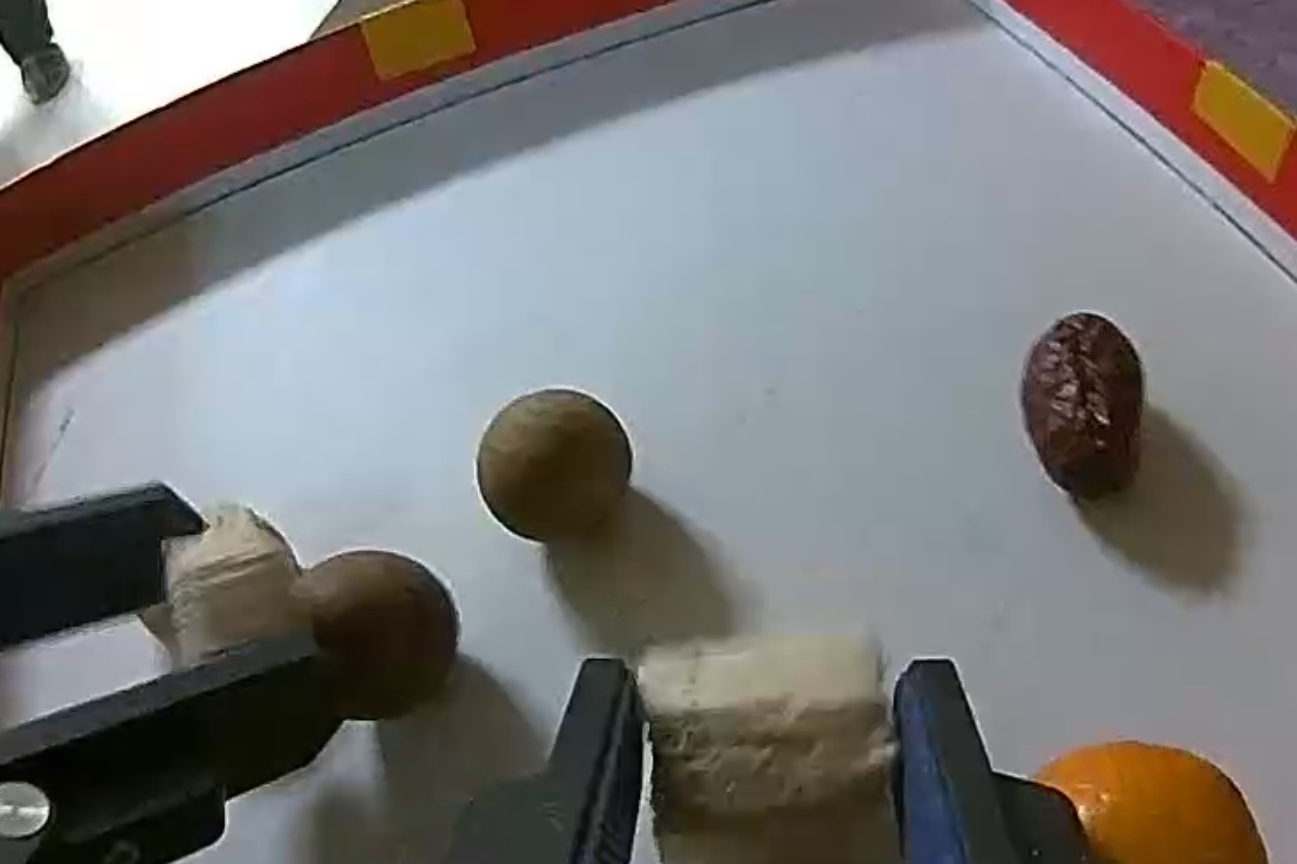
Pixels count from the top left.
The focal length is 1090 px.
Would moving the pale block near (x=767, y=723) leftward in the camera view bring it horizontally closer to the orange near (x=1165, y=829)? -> No.
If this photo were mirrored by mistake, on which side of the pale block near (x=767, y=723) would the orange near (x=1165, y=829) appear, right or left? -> Left.
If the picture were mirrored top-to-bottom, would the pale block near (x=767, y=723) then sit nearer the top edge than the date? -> Yes.
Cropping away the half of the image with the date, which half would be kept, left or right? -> Left.
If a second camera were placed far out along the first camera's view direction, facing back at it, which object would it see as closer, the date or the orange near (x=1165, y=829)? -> The date.
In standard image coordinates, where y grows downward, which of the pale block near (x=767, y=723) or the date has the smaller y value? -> The date.
